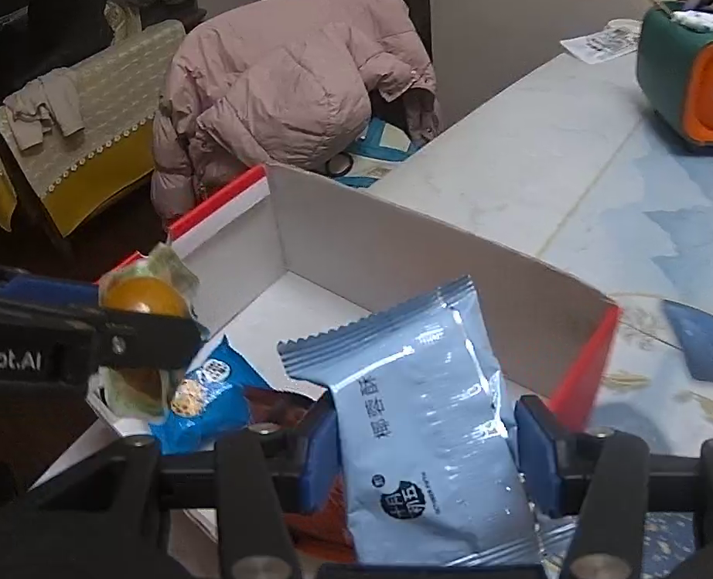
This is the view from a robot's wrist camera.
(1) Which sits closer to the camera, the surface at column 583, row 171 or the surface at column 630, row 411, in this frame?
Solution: The surface at column 630, row 411.
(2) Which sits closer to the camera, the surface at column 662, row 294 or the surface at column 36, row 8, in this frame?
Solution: The surface at column 662, row 294.
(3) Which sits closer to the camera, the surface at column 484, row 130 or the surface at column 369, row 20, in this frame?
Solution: The surface at column 484, row 130.
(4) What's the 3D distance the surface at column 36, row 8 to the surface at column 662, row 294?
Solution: 91 inches.
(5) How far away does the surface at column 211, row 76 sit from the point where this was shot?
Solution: 41 inches.
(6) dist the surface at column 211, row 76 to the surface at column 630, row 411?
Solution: 38 inches.
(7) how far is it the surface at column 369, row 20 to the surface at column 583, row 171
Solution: 27 inches.
